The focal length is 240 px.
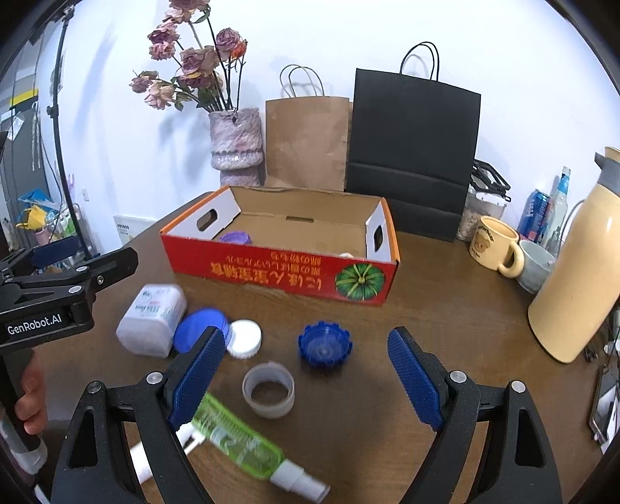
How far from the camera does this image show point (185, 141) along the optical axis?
61.5cm

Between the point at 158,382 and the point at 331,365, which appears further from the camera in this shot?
the point at 331,365

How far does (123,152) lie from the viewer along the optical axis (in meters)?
0.70

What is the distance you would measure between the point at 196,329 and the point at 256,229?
26.4 cm

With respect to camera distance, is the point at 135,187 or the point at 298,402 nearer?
the point at 298,402

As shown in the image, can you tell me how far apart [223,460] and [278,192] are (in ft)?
1.47

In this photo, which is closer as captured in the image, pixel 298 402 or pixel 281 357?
pixel 298 402

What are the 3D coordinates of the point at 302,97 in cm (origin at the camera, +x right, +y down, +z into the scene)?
(-0.8, -36.1, 42.7)

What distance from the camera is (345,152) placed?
1.521 feet

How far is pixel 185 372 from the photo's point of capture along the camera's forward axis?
0.238 ft

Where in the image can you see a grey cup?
(537,265)

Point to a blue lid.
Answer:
[198,328]

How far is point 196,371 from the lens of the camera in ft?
0.26

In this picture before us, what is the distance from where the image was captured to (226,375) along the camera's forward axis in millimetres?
205

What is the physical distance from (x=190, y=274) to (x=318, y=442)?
0.936 ft

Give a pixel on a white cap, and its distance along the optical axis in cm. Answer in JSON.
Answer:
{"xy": [244, 337], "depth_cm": 22.7}

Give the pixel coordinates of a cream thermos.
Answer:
(577, 278)

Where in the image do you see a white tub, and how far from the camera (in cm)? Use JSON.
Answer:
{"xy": [152, 318], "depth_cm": 20.3}

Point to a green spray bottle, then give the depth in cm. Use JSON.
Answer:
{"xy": [236, 440], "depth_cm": 13.0}

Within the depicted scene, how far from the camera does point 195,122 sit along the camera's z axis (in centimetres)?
57.1

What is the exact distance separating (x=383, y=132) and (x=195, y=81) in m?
0.38

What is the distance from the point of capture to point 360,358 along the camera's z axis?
0.23 metres

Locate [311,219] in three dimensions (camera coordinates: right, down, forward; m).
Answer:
(0.011, -0.089, 0.483)
